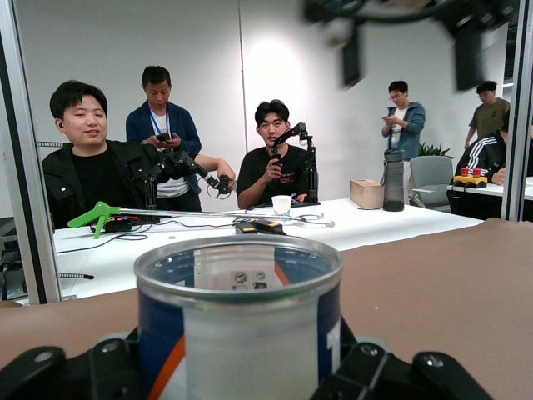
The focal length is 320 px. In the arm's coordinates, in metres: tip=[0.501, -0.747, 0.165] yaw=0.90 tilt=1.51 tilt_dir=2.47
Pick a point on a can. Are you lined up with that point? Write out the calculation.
Can: pixel (239, 312)
Where the gripper would land if it went straight down: (248, 325)
Offset right in the picture ≈ 0.003 m
Offset up in the picture ≈ -0.067 m (measured parallel to the ground, though from here the point appears above the landing spot)
Picture right, in the arm's axes = (cos(yaw), sin(yaw)) = (cos(0.90), sin(0.90)) = (0.622, 0.783)
Picture up, in the arm's axes = (-sin(yaw), cos(yaw)) = (-0.783, 0.622)
Move = offset right · picture right + offset up · picture up = 0.003 · (0.622, 0.783) + (-0.067) · (-0.783, 0.622) = (0.054, -0.039) m
Target = tip + move = (0.501, -0.747) + (0.054, -0.039) = (0.555, -0.786) m
Length of the move = √(0.054² + (-0.039)²) = 0.067 m
Lined up (within 0.02 m)? 0.067 ≥ 0.02, so no
